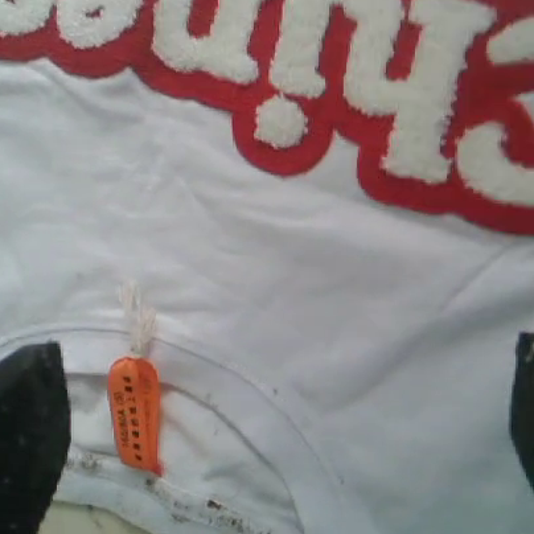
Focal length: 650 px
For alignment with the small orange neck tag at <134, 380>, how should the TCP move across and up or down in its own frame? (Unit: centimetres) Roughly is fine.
6 cm left, 8 cm down.
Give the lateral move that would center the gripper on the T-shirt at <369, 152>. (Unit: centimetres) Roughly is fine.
3 cm right.
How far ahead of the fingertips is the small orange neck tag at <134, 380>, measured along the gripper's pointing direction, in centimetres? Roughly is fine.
11 cm.
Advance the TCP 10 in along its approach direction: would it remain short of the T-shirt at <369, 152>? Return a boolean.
False
